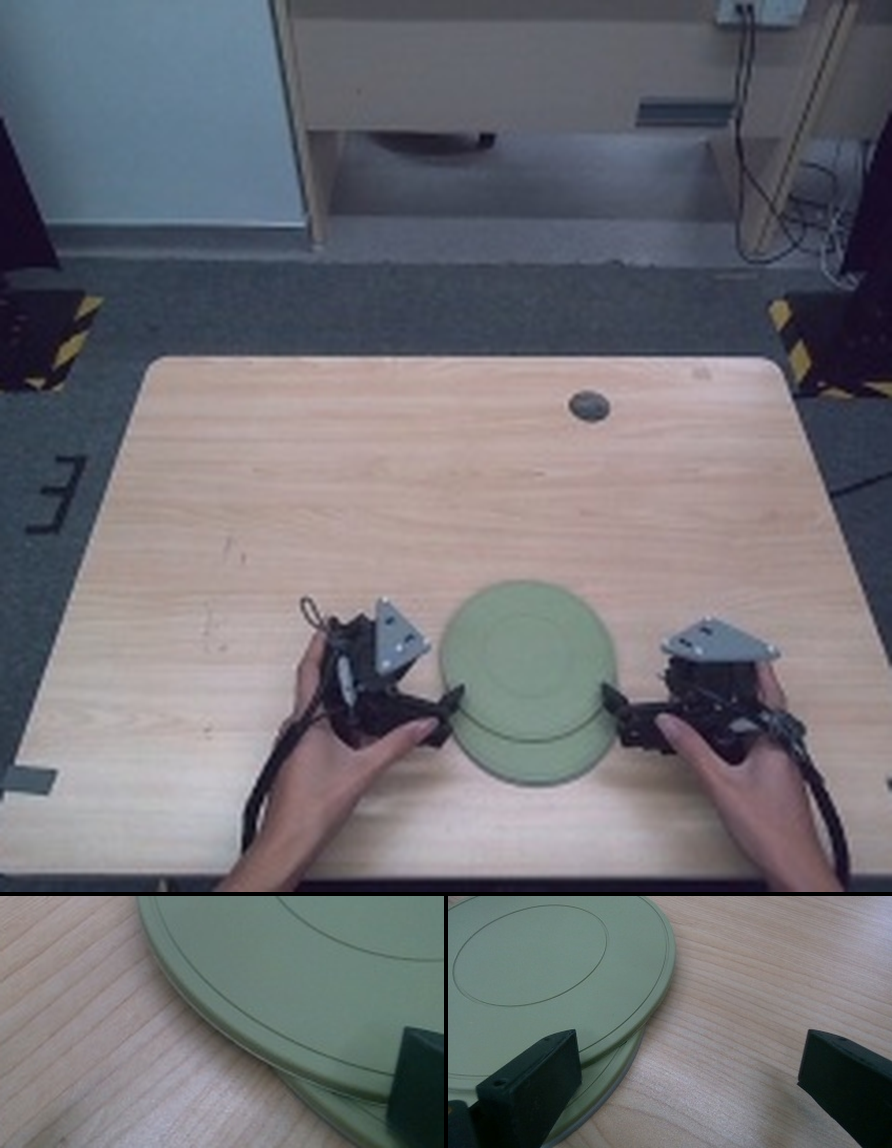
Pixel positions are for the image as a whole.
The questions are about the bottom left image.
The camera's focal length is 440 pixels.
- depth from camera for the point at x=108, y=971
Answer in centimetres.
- Depth: 13.4 centimetres.
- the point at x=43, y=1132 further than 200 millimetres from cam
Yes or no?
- No
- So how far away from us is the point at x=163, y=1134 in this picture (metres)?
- About 0.110 metres.
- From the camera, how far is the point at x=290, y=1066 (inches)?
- Looks like 4.4 inches.
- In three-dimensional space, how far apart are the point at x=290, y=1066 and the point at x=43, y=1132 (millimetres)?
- Roughly 66 millimetres in a straight line.
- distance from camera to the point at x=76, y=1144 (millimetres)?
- About 107 millimetres.
